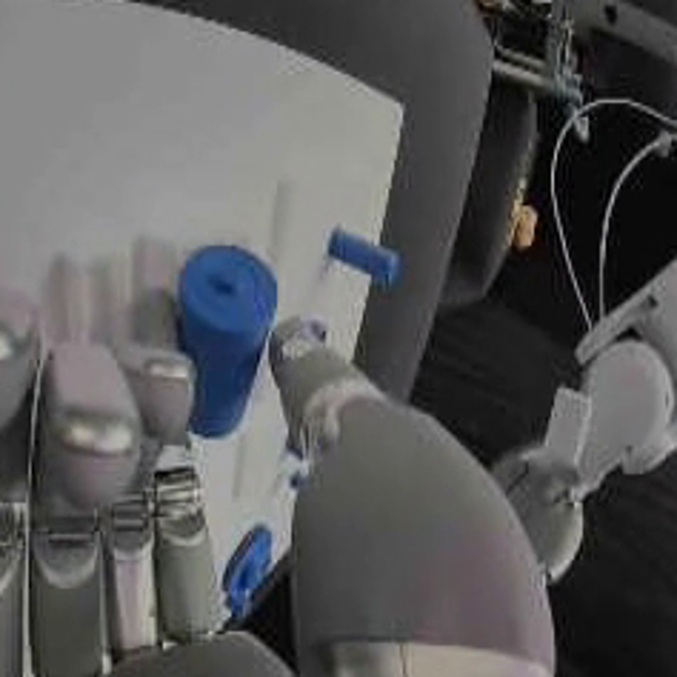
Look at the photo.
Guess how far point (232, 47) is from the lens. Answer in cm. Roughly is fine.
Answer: 13 cm.
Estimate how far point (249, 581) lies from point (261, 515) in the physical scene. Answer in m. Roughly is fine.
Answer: 0.05 m.
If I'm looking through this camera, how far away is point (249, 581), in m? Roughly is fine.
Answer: 0.30 m.
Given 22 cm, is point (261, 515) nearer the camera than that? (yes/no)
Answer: No.
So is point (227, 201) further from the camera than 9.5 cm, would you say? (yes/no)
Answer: Yes.
